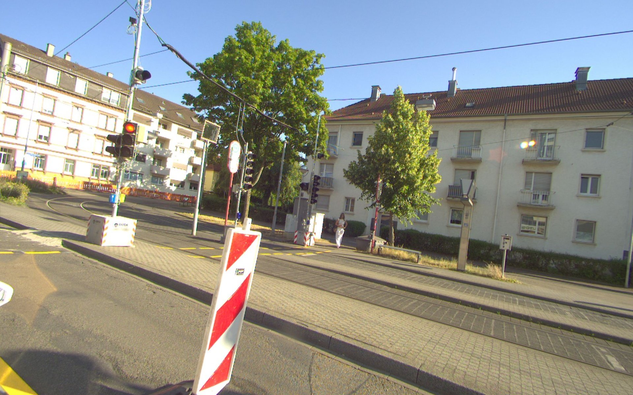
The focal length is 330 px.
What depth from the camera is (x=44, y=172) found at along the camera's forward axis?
39.1 metres

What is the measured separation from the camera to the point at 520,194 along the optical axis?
22668 millimetres

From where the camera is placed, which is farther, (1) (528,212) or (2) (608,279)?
(1) (528,212)

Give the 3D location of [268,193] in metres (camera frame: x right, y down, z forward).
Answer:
(-6.15, -1.61, 40.80)

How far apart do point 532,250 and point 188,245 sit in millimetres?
18411

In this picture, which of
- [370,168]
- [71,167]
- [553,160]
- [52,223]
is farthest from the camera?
[71,167]

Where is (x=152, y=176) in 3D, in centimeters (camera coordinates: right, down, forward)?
(-2550, -448, 5023)

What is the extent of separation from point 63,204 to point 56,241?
13.8 m

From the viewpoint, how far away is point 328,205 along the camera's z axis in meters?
30.3

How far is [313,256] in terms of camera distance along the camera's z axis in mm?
12321

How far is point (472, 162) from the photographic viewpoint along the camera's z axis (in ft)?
80.1

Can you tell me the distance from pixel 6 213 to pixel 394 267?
1292 centimetres

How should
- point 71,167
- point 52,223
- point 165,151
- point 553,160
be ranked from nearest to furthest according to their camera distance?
1. point 52,223
2. point 553,160
3. point 71,167
4. point 165,151

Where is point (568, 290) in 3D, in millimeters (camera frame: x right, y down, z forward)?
(10037, 3236, 13034)

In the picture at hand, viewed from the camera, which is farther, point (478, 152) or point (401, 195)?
point (478, 152)

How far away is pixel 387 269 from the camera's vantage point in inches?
466

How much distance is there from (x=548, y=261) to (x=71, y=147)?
2011 inches

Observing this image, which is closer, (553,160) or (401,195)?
(401,195)

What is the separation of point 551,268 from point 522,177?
278 inches

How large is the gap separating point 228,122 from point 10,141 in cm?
3174

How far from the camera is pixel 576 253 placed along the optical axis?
20867 millimetres

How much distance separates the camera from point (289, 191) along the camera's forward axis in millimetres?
43793

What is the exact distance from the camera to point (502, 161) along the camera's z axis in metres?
23.4
